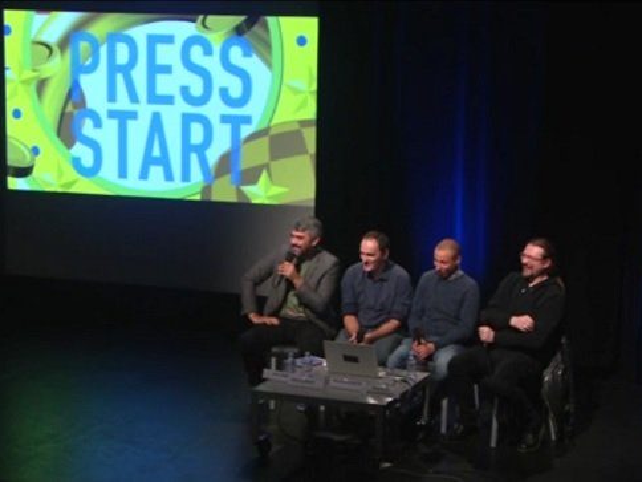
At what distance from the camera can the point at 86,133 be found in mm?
8351

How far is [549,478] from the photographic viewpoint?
5.55 m

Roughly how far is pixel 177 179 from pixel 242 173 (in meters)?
0.47

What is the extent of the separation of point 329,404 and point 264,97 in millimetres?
2964

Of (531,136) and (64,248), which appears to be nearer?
(531,136)

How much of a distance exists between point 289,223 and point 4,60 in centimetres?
242

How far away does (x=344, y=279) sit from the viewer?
664 cm

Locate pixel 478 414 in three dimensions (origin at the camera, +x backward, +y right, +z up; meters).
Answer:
(-6.33, 0.79, -0.88)

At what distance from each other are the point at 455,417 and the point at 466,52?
91.1 inches

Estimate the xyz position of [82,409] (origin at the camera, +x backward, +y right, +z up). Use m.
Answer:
(-6.50, -1.24, -0.88)

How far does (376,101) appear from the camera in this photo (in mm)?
7599

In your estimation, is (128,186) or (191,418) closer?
(191,418)

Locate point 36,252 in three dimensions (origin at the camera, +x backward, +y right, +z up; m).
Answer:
(-8.76, -2.00, -0.08)

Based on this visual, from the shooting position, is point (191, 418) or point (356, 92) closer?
point (191, 418)

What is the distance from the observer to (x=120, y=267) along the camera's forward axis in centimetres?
854

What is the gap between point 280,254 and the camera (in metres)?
6.86

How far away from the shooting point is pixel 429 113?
751 cm

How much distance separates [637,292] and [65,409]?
3262 millimetres

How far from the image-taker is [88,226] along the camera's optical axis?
8.58m

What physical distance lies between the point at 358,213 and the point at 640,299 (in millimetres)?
1750

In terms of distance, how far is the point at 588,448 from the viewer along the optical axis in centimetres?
604
